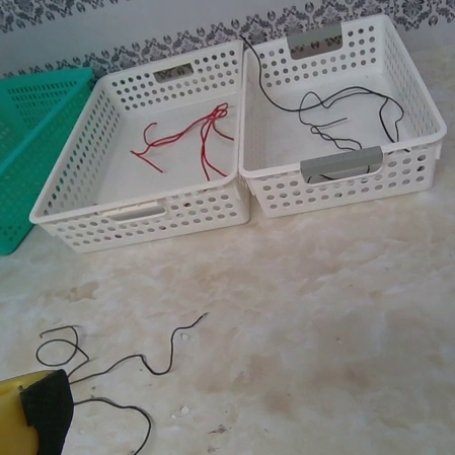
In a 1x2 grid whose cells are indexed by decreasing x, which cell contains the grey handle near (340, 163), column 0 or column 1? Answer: column 0
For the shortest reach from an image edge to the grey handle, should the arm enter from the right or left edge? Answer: right
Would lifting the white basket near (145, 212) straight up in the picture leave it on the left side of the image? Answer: yes
